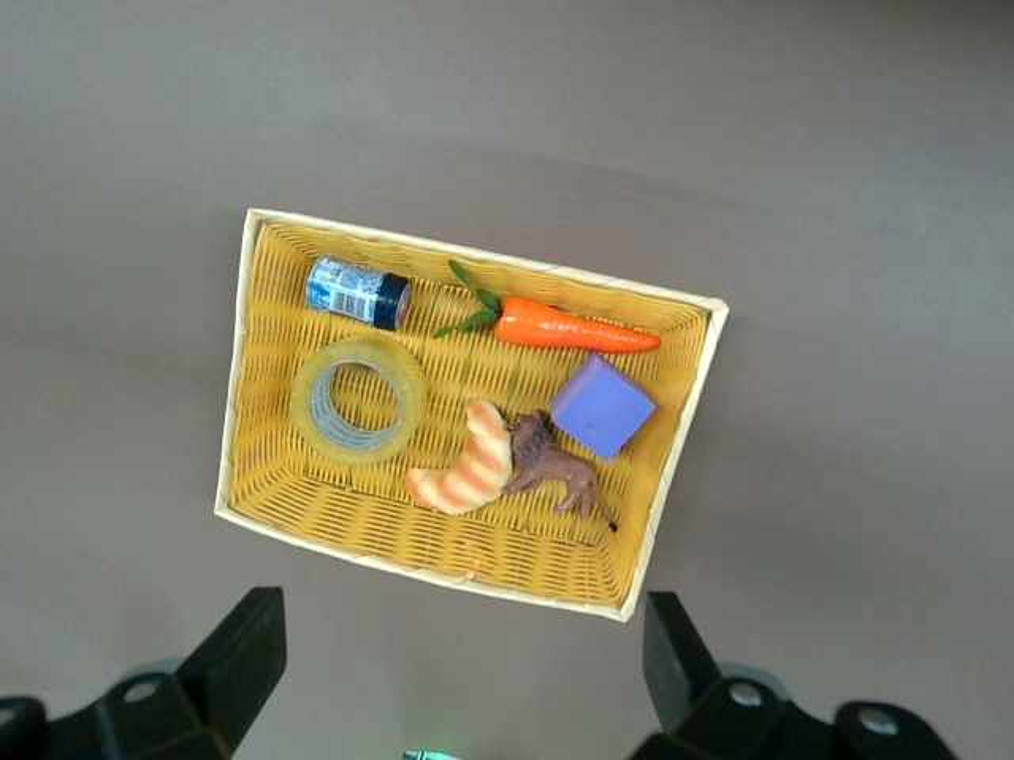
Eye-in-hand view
Operator: Scanning this photo from bottom to top, which of the tape at <336, 439> or the carrot at <526, 320> do you reach last?
Robot: the carrot
Operator: If you cut the photo vertically between the carrot at <526, 320> and the tape at <336, 439>, would the tape at <336, 439> be on the left-hand piece?
Robot: yes
Operator: If a laser pointer's dot moved from the tape at <336, 439> to the carrot at <526, 320> on a screen displaying this picture, would it travel right or left?
Robot: right
Operator: Suppose a life-size photo of the tape at <336, 439> is scaled to the real-world size of the yellow basket at <512, 550>. Does it get enlarged?
Robot: yes
Operator: Claim one says the yellow basket at <512, 550> is the smaller object; claim two says the tape at <336, 439> is the smaller object. Which is right, claim two or claim one?
Robot: claim two
